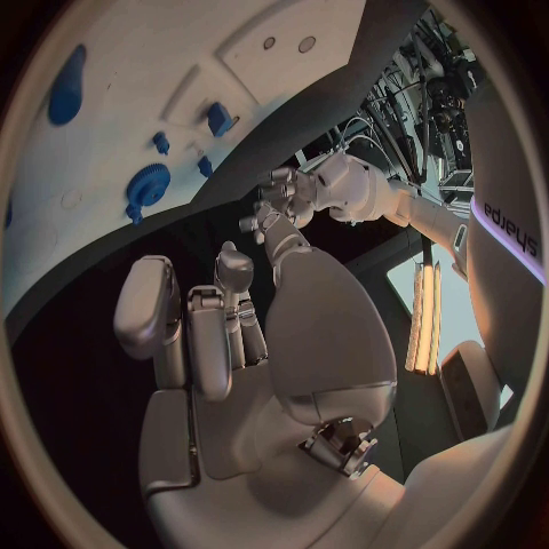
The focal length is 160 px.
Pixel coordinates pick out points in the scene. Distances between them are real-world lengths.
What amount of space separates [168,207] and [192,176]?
0.253 feet

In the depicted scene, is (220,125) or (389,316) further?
(389,316)

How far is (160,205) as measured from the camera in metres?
0.23

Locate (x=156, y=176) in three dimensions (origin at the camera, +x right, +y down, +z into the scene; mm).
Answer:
(-136, -94, 141)

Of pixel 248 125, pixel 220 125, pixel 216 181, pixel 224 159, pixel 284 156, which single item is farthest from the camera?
pixel 284 156

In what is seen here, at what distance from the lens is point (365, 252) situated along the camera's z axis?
2923 mm

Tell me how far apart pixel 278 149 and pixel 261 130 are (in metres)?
0.18

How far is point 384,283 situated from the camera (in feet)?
6.54

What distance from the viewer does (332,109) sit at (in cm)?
29.9

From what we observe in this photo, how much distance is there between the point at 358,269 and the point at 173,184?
3.09 meters

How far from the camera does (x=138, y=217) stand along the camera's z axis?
16.2cm

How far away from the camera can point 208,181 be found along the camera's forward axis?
12.10 inches

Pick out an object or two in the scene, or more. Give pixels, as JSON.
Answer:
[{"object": "board", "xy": [98, 154]}]

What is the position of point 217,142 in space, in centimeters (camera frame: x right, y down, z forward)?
(-8.0, -16.2, 19.5)

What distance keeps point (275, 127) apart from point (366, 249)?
3.34 metres

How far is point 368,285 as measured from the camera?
2.20m

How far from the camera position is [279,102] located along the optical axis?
18.1cm

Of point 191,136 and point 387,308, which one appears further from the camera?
point 387,308
